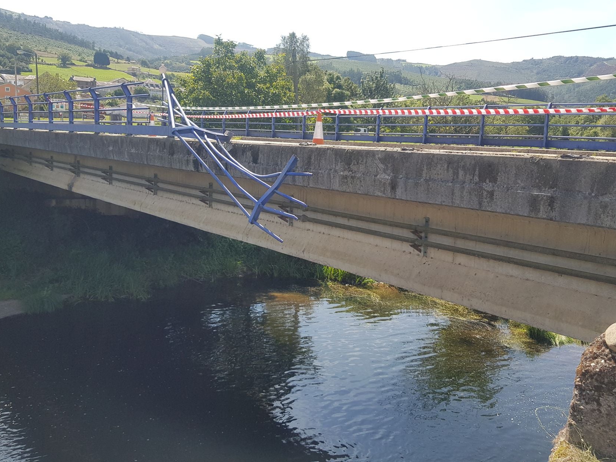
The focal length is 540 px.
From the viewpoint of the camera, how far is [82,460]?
924 centimetres

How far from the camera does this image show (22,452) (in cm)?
947

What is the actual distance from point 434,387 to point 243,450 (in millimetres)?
4364

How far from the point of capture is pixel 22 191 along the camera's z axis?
20.9 m

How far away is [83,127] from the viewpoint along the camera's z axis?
1460cm

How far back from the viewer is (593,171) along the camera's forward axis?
5.15m

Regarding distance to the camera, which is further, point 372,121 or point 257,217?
point 372,121

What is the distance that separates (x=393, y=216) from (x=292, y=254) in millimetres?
2026

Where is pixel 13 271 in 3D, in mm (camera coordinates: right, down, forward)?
(-10149, 1381, 18526)

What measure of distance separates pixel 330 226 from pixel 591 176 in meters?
4.21

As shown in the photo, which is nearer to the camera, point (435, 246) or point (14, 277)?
point (435, 246)

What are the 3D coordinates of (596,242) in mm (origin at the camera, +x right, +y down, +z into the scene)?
(3027, 118, 5607)

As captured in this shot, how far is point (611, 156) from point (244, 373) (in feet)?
29.5

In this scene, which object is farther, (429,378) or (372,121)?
(372,121)

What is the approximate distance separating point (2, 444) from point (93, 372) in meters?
2.93

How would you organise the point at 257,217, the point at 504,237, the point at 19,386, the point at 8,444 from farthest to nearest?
the point at 19,386, the point at 8,444, the point at 257,217, the point at 504,237

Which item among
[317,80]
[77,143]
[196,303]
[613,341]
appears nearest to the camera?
[613,341]

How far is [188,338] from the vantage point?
14.9 metres

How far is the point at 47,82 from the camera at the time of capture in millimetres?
52506

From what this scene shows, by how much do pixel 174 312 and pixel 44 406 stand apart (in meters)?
6.36

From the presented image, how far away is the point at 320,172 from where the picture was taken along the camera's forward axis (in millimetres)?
8048

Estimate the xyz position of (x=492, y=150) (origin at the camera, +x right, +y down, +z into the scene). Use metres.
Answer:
(3.03, -1.32, 8.79)

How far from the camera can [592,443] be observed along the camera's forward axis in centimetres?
458
